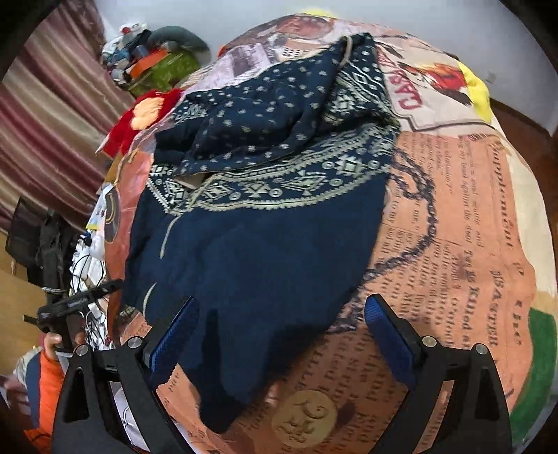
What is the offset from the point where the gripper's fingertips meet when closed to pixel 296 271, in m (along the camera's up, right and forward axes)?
(0.013, 0.010, 0.011)

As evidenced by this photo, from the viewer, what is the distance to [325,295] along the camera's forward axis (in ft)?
0.405

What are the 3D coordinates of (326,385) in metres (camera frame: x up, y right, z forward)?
(-0.077, 0.023, 0.088)

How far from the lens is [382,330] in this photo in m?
0.083

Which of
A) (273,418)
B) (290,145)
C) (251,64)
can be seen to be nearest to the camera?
(273,418)

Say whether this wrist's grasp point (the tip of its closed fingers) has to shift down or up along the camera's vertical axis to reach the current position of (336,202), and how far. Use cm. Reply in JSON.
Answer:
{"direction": "up", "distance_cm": 6.7}

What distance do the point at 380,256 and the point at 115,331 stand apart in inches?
18.76

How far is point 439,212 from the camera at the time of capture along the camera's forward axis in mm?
159

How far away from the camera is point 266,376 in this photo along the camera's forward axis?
0.099m

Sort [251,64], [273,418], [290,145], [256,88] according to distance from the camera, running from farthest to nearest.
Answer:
[251,64], [256,88], [290,145], [273,418]

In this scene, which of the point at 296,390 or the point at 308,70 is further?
the point at 308,70

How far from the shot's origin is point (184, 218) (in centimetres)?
23.4

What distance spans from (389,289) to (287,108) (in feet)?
0.817

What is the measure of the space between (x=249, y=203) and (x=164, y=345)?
173 millimetres

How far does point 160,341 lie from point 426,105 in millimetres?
376

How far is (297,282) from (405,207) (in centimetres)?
12.7

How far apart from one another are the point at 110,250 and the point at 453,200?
57.3 cm

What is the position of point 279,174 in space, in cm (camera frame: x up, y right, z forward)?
(7.2, -0.1, 25.1)

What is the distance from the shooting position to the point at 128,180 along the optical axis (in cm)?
36.0

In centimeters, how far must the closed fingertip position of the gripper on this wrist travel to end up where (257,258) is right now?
3.9

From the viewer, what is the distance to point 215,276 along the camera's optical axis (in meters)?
0.157

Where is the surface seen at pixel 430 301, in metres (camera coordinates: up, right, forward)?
(-0.042, 0.094, 0.106)

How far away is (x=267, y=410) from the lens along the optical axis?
3.47 inches

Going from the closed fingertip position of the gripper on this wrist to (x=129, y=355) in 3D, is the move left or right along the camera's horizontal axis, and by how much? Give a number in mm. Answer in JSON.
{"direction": "left", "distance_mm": 57}

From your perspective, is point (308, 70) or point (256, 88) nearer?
point (308, 70)

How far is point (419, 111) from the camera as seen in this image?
0.221 meters

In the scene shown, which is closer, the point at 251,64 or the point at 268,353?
the point at 268,353
